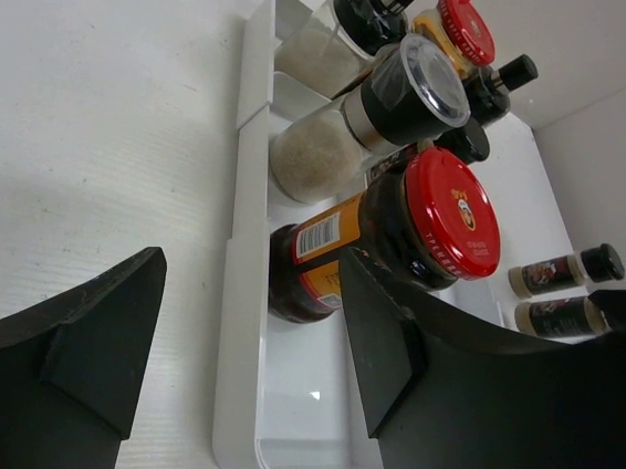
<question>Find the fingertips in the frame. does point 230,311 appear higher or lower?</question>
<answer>Lower</answer>
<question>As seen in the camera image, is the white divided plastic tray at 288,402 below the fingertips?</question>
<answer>Yes</answer>
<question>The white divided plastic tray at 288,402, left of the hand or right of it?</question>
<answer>Right</answer>
